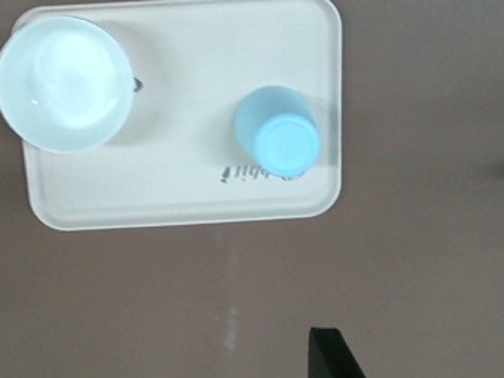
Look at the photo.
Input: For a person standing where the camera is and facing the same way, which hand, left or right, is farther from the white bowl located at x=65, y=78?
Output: right
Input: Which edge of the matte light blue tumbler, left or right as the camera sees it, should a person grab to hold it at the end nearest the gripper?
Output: left
